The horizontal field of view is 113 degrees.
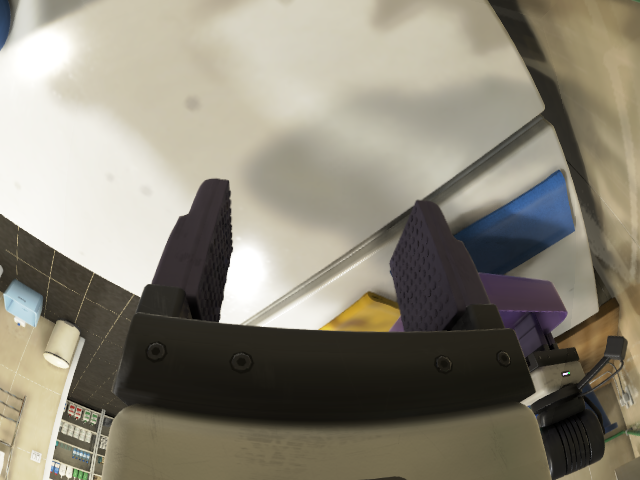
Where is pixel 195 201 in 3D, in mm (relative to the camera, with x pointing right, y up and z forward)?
(-41, 13, 102)

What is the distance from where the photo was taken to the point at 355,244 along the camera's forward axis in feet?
1.21

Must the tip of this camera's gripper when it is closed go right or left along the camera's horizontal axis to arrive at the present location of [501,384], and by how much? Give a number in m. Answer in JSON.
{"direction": "right", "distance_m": 0.042}

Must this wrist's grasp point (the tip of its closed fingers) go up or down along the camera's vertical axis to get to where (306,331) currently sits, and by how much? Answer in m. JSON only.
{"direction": "down", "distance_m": 0.025}

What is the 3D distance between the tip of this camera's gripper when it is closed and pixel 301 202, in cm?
19.6

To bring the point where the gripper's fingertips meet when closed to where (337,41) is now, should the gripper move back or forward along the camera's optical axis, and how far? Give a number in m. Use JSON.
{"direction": "forward", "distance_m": 0.083}

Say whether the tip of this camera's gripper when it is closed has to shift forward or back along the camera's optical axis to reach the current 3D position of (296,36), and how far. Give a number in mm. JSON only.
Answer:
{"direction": "forward", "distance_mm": 79}

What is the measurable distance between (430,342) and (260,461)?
0.146ft

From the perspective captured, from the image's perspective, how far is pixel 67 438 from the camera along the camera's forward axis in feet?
12.43

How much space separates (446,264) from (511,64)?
0.773ft

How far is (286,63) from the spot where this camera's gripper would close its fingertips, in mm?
163

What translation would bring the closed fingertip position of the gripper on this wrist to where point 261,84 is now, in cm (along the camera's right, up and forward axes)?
(-4.6, 11.8, 10.5)

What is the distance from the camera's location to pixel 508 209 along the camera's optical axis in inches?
12.74

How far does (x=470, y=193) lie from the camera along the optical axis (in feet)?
1.05

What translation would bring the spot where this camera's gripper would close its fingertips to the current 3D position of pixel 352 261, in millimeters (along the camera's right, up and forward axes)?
(40, -32, 268)

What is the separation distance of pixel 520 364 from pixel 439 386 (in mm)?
25

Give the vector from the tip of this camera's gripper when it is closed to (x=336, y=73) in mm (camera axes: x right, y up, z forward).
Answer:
(13, 125, 101)

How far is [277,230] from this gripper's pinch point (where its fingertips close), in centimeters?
22.3

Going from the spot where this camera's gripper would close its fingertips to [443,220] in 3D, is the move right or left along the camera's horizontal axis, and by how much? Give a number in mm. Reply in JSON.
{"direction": "right", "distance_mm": 46}

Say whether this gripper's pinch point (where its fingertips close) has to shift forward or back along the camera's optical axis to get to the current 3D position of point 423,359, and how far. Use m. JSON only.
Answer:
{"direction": "back", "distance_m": 0.066}
